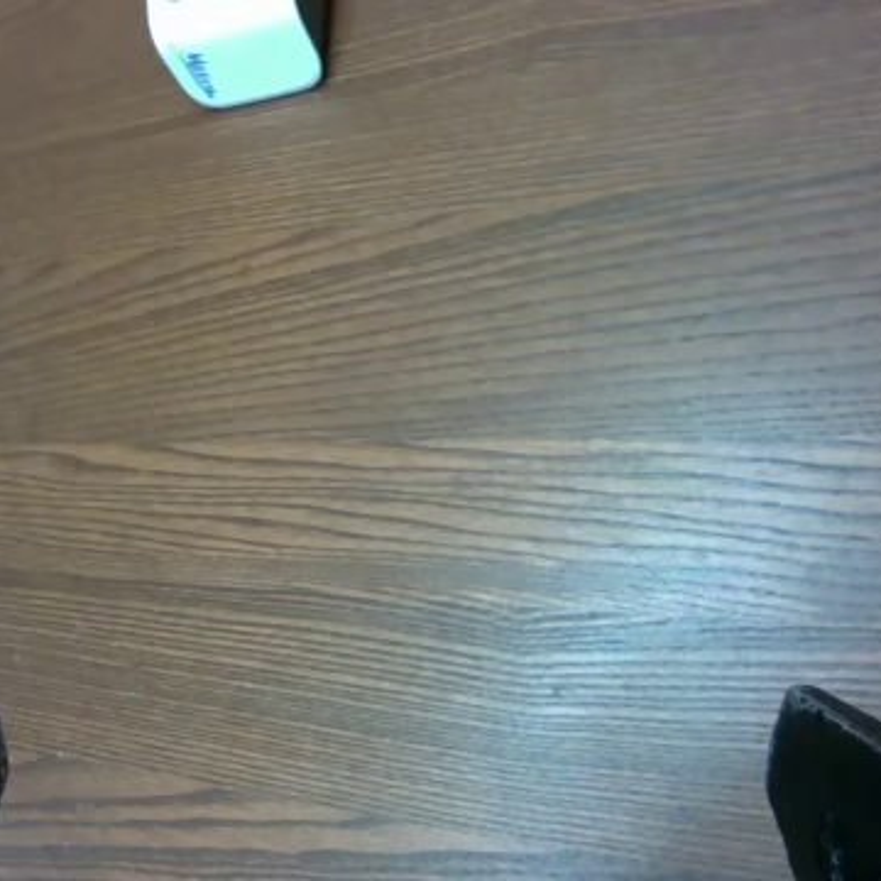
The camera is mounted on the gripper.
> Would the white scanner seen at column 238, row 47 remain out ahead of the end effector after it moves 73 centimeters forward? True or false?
False
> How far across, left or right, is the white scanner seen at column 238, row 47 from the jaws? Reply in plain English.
Lining my fingers up with the white scanner seen at column 238, row 47 takes a sideways move of 3.2 inches to the left.
